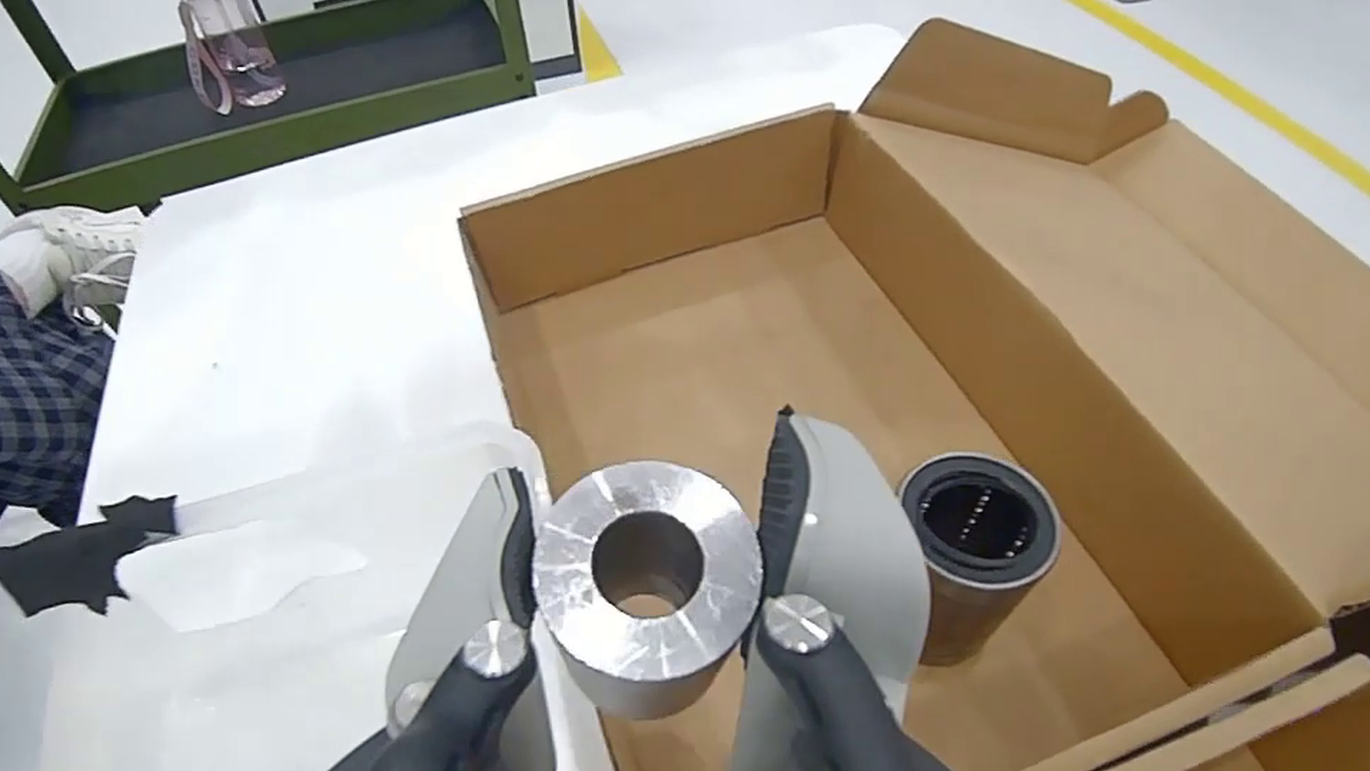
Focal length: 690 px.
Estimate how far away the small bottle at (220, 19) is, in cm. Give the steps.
Real span ≈ 9.8 cm
Edges: (185, 33), (254, 7)
Span in pixels = √((254 − 185)² + (33 − 7)²) = 74 px
Depth = focal length × real span ÷ span in pixels = 690 × 9.8 ÷ 74 = 91.4 cm
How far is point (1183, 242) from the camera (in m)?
0.397
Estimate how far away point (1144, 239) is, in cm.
37.3
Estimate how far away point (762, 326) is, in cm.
36.5
